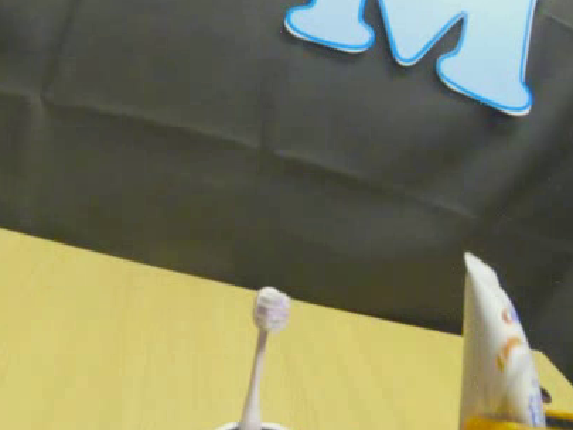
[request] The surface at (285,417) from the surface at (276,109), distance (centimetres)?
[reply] That's roughly 45.4 cm.
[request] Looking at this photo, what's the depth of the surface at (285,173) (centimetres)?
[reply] It's about 66.2 cm away.
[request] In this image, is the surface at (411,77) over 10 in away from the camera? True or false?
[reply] True.
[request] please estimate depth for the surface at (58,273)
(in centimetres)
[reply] About 53.0 cm from the camera.
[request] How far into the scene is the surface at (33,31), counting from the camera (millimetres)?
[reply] That's 526 mm.
